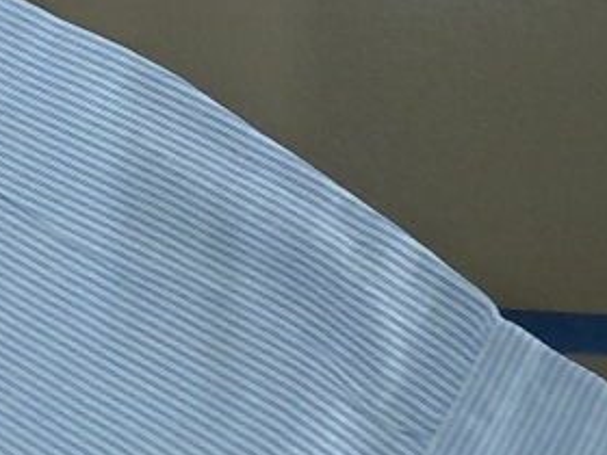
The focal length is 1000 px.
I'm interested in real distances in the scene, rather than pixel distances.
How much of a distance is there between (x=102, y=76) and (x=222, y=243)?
5.7 cm

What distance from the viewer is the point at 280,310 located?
258 millimetres

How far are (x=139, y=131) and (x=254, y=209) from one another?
0.125 feet

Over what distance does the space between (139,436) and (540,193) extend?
0.12 m

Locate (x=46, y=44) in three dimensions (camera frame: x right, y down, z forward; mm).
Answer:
(-71, -51, 275)

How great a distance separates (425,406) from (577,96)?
8.8 centimetres

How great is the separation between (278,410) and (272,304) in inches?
1.04

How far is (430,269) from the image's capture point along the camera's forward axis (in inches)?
9.94

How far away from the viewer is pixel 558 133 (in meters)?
0.26

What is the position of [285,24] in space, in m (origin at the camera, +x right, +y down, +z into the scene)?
(-0.005, -0.055, 0.268)

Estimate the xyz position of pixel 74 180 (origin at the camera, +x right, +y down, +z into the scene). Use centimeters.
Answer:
(-6.1, -1.3, 26.8)

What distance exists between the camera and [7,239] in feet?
0.88

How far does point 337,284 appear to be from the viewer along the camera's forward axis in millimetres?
253

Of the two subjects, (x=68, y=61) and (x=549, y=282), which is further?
(x=68, y=61)

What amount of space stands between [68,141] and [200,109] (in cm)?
3.7

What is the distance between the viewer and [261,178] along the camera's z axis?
10.28 inches

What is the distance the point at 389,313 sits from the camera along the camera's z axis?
0.821ft

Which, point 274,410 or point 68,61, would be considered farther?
point 68,61

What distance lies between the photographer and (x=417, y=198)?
258mm

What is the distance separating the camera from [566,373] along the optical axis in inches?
9.64
